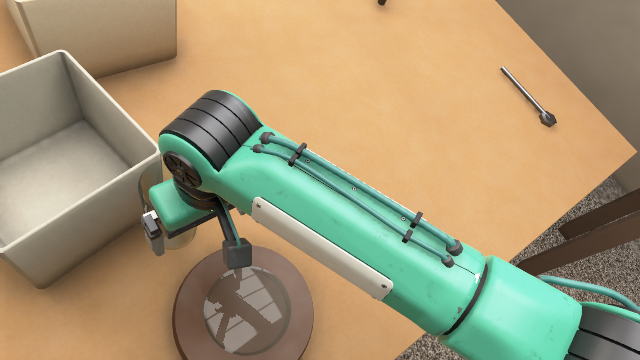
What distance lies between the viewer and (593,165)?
39.06 inches

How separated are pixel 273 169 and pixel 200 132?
68 millimetres

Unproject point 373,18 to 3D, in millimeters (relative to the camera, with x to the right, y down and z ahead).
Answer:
(129, -390, 1008)

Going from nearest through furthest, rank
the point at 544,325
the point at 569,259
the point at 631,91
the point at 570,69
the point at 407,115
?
the point at 544,325, the point at 407,115, the point at 569,259, the point at 631,91, the point at 570,69

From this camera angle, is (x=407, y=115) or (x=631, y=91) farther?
(x=631, y=91)

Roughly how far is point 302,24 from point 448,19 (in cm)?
41.9

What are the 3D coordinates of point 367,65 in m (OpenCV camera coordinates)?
(0.105, -0.254, 0.927)

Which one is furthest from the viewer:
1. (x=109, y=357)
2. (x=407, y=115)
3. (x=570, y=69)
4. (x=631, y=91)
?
(x=570, y=69)

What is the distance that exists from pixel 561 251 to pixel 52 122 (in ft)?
5.100

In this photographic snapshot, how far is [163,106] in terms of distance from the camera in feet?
2.398

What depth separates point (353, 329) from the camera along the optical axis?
646 millimetres

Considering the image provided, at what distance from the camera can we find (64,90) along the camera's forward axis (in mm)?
595

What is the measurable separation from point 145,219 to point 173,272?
18.4cm

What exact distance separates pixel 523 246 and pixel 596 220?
112.5 cm

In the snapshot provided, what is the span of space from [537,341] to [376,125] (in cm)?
60.8

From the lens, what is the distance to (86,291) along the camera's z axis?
1.855ft

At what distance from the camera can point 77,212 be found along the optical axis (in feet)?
1.539

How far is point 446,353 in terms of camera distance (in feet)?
4.700

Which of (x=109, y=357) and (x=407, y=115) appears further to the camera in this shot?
(x=407, y=115)

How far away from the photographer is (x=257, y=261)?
0.621m

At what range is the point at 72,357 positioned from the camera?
0.527m

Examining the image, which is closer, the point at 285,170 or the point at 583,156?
the point at 285,170

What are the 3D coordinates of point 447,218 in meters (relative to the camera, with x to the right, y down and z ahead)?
(0.243, 0.073, 0.796)
